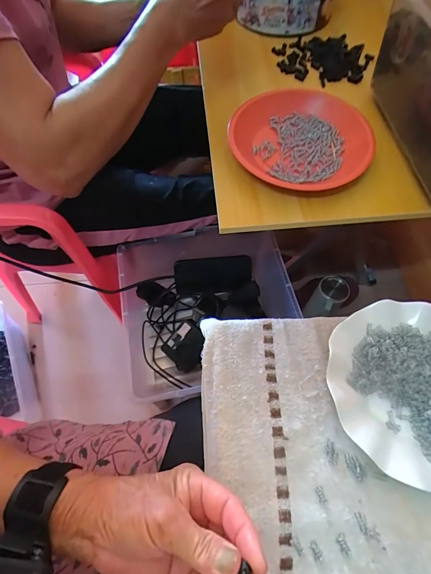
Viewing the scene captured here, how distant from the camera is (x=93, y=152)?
364 millimetres

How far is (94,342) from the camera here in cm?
93.3

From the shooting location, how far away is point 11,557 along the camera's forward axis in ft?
0.741

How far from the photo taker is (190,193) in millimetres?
605

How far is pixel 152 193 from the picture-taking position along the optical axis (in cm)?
60.5

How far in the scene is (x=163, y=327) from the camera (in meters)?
0.674

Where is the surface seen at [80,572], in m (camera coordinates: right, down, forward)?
(-0.137, 0.289, 0.326)

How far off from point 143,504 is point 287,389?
17.7 cm

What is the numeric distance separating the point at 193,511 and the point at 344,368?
0.655 ft

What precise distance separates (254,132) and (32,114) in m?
0.293

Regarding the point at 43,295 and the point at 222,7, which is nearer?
the point at 222,7

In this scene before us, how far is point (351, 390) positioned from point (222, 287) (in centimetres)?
40.1

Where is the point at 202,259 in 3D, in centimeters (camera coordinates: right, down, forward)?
(-2.8, -5.9, 68.0)

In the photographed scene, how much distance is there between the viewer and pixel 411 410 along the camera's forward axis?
327 mm

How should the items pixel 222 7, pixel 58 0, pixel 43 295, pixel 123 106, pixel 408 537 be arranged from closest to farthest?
pixel 408 537 → pixel 123 106 → pixel 222 7 → pixel 58 0 → pixel 43 295

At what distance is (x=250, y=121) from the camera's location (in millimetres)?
476

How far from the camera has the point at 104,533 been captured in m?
0.225

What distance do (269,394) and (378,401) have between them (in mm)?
113

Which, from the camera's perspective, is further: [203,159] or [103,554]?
[203,159]

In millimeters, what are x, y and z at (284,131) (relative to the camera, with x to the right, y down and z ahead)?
(103, -230, 477)

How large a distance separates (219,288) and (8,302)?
2.216 ft

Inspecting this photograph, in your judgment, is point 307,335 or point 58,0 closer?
point 307,335

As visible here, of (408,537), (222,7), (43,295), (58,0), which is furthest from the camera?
(43,295)
